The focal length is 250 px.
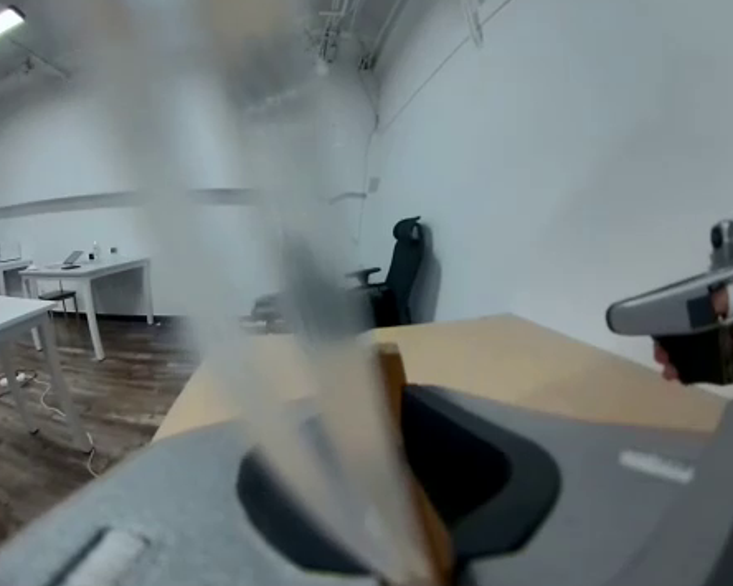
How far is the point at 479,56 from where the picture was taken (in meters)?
0.80

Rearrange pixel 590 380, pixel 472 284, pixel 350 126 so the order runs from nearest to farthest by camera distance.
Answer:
1. pixel 590 380
2. pixel 472 284
3. pixel 350 126

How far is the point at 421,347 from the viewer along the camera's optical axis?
0.63 meters

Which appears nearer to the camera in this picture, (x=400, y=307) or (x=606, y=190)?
(x=606, y=190)

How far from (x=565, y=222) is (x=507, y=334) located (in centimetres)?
39.3

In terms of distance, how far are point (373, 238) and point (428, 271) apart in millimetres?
1076

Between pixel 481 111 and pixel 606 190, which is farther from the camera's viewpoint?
pixel 481 111

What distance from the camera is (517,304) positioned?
83.8cm

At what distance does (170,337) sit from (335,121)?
2634 millimetres

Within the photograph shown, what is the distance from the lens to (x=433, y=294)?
144.6 centimetres

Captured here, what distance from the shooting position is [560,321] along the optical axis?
66.4 centimetres

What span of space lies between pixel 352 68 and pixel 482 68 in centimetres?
195.0

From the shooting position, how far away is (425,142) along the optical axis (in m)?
1.40

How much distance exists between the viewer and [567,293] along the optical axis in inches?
25.04

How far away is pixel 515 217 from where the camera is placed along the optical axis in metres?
0.81

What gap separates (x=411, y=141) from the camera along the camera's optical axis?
1563mm

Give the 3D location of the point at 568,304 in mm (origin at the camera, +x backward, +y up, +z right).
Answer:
(-633, -50, 613)

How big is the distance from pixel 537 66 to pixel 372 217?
1.95 m

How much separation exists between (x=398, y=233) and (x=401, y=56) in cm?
157.5

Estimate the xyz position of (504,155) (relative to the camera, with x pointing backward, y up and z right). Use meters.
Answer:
(-0.810, 0.533, 0.543)

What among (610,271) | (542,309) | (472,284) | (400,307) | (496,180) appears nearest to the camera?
(610,271)

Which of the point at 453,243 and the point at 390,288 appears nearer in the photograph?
the point at 453,243

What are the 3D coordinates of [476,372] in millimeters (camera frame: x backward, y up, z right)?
(-508, -177, 235)
